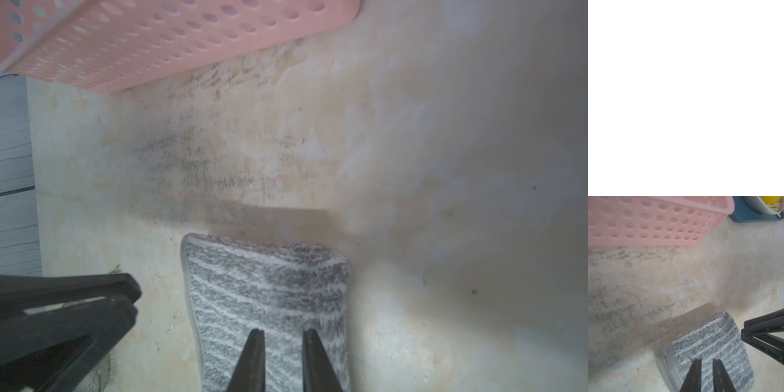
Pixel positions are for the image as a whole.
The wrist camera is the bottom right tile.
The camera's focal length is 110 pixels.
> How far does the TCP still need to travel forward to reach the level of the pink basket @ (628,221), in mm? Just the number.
59
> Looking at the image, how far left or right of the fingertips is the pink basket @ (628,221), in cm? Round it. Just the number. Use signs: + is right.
-7
